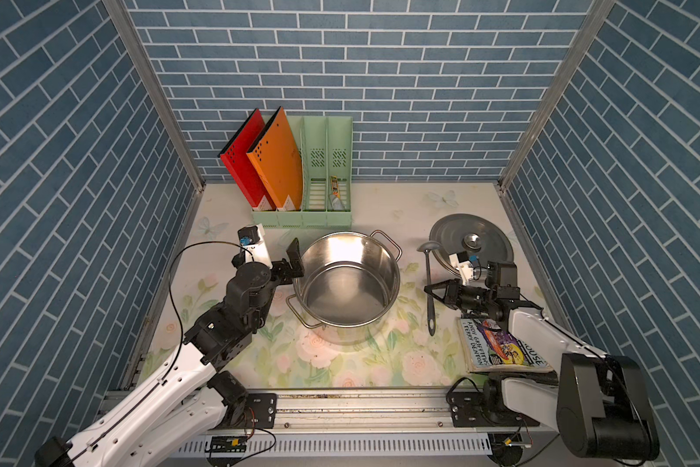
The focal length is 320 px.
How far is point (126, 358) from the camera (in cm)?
85.1
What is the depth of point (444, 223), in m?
1.110
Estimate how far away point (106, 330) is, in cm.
77.0
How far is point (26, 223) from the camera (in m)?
0.582
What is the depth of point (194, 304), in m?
0.922
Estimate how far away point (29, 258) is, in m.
0.579
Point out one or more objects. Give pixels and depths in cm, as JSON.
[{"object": "orange folder", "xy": [276, 156], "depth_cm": 90.9}, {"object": "green file organizer", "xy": [326, 144], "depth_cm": 110.6}, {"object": "small item in organizer", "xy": [337, 202], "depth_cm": 114.7}, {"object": "red folder", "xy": [235, 153], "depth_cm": 90.6}]
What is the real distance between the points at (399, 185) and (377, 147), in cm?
19.4
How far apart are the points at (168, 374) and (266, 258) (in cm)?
23.7
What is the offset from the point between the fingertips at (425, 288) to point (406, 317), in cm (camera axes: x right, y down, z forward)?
-4.3, 9.2, 3.9
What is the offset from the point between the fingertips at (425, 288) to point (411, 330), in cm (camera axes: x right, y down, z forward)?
-3.5, 11.6, 1.4
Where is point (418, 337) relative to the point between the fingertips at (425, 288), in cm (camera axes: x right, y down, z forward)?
-1.7, 13.3, 0.6
